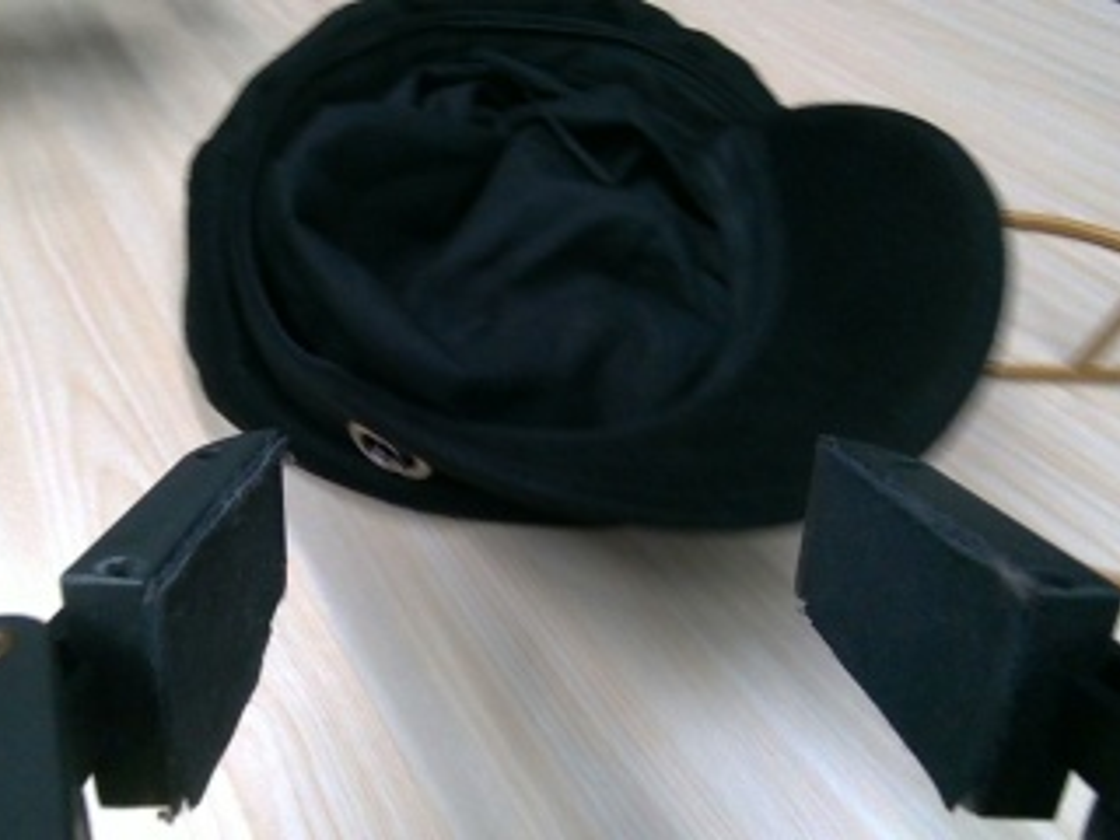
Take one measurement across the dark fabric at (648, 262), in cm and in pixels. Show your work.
Actual size ≈ 23.4 cm
Edges: (189, 248), (1004, 273)
Size in pixels = √((1004 - 189)² + (273 - 248)²) = 815 px
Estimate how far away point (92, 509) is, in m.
0.235
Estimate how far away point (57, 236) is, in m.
0.313
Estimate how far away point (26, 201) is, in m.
0.327
